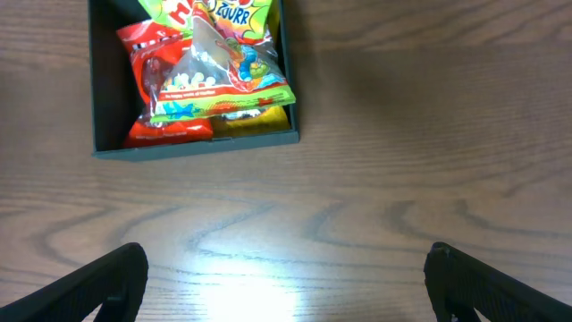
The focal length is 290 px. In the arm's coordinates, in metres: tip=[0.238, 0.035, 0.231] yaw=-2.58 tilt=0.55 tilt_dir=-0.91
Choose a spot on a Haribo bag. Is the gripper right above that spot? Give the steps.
Haribo bag: pixel (225, 80)
Going straight down, the gripper lands at: (297, 214)
Offset right in the picture ≈ -0.060 m
Offset up in the picture ≈ 0.122 m
Picture right, in the arm's axes = (cos(yaw), sin(yaw)) = (cos(-2.58), sin(-2.58)) = (-0.846, -0.533)
Picture up, in the arm's axes = (-sin(yaw), cos(yaw)) = (0.533, -0.846)
Move = offset right * picture right + offset up * picture up = -0.060 * (-0.846, -0.533) + 0.122 * (0.533, -0.846) = (0.116, -0.071) m
New position = tip + move = (0.238, 0.035) + (0.116, -0.071) = (0.354, -0.036) m
Length of the move = sqrt(0.116^2 + (-0.071)^2) = 0.136 m
Lined up (within 0.02 m)? 0.136 >= 0.02, so no
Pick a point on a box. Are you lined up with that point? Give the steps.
Box: pixel (116, 99)
Going straight down, the gripper lands at: (297, 214)
Offset right in the picture ≈ -0.197 m
Offset up in the picture ≈ 0.125 m
Picture right, in the arm's axes = (cos(yaw), sin(yaw)) = (cos(-2.58), sin(-2.58)) = (-0.846, -0.533)
Picture up, in the arm's axes = (-sin(yaw), cos(yaw)) = (0.533, -0.846)
Move = offset right * picture right + offset up * picture up = -0.197 * (-0.846, -0.533) + 0.125 * (0.533, -0.846) = (0.233, -0.001) m
New position = tip + move = (0.238, 0.035) + (0.233, -0.001) = (0.471, 0.034) m
Length of the move = sqrt(0.233^2 + (-0.001)^2) = 0.233 m
Lined up (within 0.02 m)? 0.233 >= 0.02, so no
